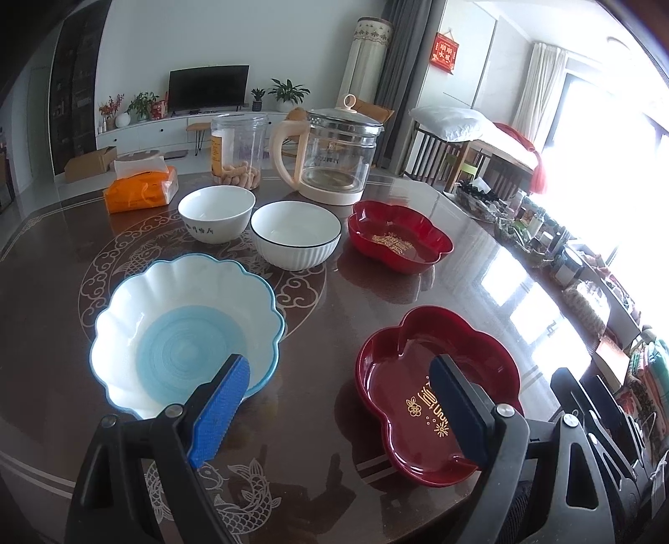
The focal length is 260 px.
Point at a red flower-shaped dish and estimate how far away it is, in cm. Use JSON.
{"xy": [398, 237], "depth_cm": 43.8}
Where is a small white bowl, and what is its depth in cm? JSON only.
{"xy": [217, 212], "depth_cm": 34.8}
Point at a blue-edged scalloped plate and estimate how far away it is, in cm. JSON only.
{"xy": [175, 320], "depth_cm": 22.3}
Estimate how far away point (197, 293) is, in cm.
24.2
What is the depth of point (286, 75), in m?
2.006
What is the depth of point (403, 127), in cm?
213.3
